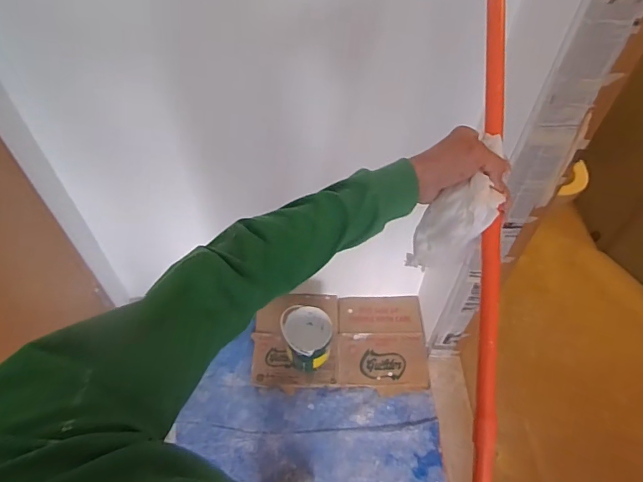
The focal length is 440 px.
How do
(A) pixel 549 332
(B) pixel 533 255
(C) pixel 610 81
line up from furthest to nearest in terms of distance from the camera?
(B) pixel 533 255 > (A) pixel 549 332 > (C) pixel 610 81

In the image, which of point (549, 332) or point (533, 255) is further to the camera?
point (533, 255)

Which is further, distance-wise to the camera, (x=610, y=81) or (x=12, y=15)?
(x=12, y=15)

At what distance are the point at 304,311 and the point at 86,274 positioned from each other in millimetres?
725

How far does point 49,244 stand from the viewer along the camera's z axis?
116.4 cm

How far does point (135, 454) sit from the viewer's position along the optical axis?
8.98 inches

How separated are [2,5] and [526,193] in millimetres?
1330

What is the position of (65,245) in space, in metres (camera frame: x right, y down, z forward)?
(-0.716, 0.012, 1.229)

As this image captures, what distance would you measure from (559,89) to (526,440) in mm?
1306

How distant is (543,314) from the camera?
74.11 inches

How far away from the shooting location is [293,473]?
1.395 m

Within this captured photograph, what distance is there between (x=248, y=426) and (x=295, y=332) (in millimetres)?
354

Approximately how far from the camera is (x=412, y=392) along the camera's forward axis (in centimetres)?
157.6

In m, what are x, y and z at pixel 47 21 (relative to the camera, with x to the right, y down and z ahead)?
(-0.687, -0.550, 1.102)

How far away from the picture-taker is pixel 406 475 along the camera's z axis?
140.9 cm

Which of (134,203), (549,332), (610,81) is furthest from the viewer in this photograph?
(549,332)

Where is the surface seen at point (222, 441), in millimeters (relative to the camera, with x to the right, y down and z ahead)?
(-331, 670, 1470)

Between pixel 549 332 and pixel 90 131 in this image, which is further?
pixel 549 332

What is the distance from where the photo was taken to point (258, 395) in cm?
158.3

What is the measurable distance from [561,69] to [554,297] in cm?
138.2

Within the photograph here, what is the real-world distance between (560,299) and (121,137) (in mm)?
1814

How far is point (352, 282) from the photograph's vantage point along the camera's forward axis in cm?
183.5

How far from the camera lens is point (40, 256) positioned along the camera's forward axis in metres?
1.113
